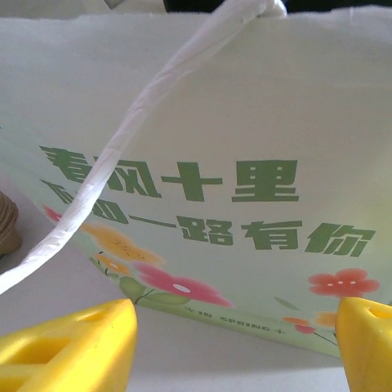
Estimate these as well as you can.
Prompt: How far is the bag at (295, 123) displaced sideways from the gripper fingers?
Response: 0.013 metres right

